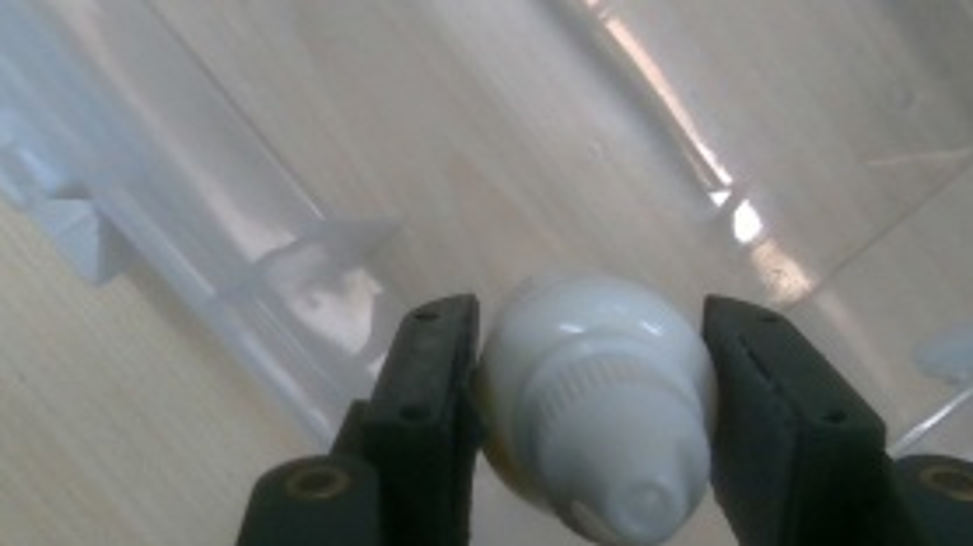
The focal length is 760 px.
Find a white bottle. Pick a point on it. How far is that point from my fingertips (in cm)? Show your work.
Where the fingertips would meet: at (576, 348), depth: about 11.2 cm
White bottle: at (593, 369), depth: about 8.1 cm
Ahead = object depth - fingertip depth = 8.1 - 11.2 = -3.1 cm
Right of the fingertips: about -0.1 cm
Down from the fingertips: about 0.0 cm
Straight-line distance = sqrt(ahead^2 + right^2 + down^2) = sqrt((-3.1)^2 + (-0.1)^2 + 0.0^2) = 3.1 cm
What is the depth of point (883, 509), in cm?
6.9
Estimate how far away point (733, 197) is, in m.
0.216
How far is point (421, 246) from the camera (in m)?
0.219
